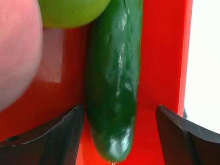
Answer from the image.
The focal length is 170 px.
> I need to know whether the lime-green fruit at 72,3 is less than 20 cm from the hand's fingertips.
yes
